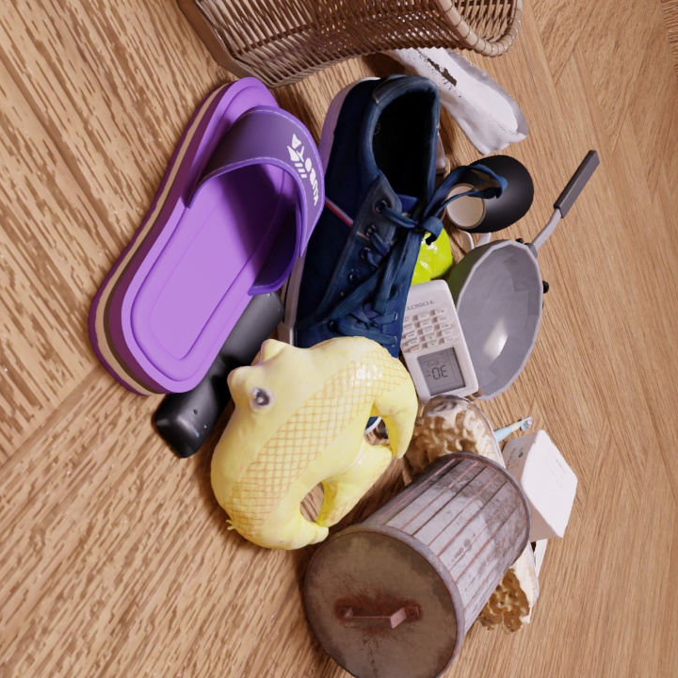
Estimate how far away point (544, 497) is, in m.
1.015
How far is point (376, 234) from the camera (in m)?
0.606
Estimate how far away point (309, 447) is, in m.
0.581
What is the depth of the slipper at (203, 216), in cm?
58.8
